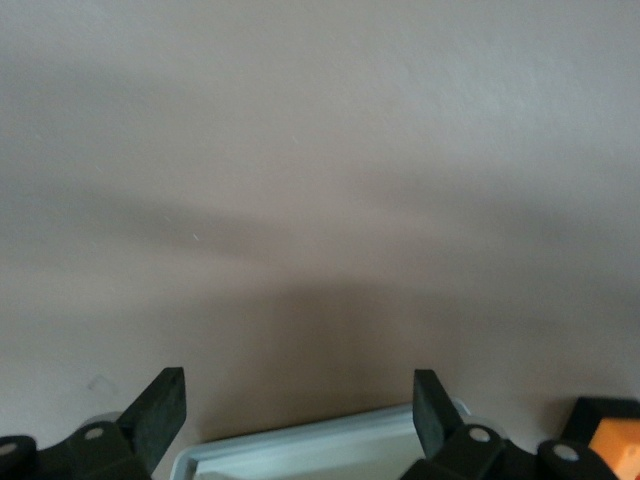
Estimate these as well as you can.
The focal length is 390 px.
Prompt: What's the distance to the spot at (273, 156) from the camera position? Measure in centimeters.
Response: 29.0 centimetres

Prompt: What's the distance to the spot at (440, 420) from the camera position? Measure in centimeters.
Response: 11.6 centimetres

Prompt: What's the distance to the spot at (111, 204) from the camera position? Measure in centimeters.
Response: 29.3 centimetres

